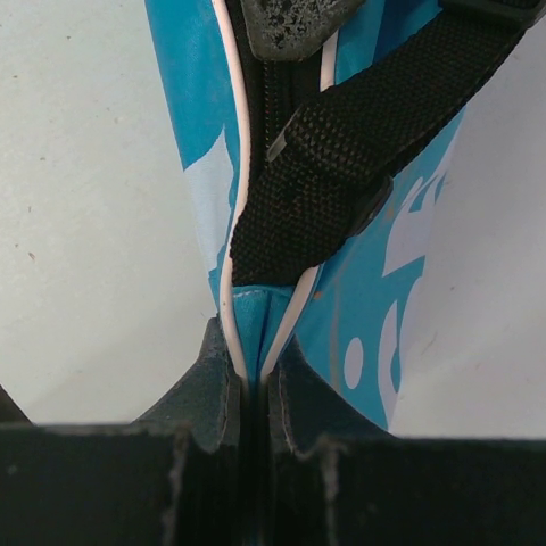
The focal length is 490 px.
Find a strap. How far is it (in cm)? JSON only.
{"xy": [362, 130], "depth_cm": 9.2}
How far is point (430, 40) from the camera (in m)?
0.096
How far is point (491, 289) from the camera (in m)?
0.333
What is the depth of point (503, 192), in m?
0.320
